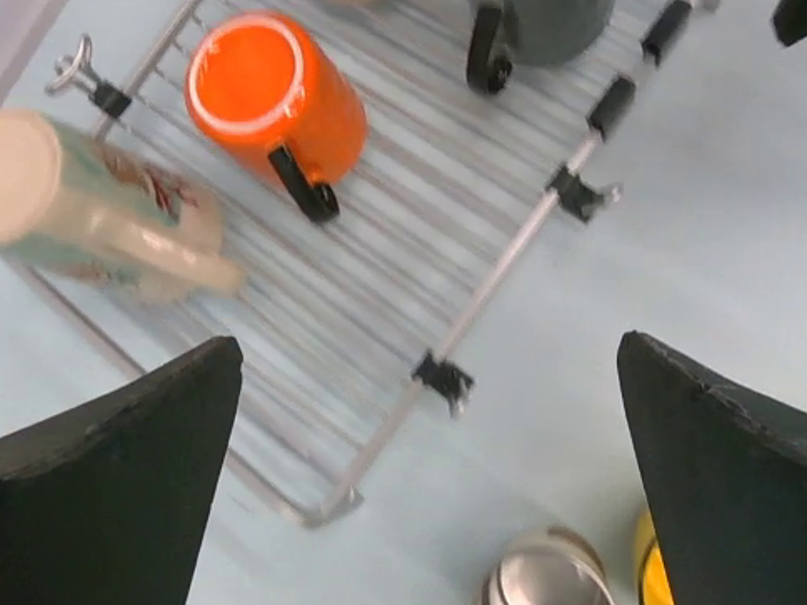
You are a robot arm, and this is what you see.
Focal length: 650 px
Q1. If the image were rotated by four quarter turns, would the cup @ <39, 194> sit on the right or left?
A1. left

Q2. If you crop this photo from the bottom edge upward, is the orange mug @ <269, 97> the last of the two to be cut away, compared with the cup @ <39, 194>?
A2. yes

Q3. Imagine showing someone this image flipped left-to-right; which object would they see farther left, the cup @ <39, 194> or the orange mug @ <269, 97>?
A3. the orange mug

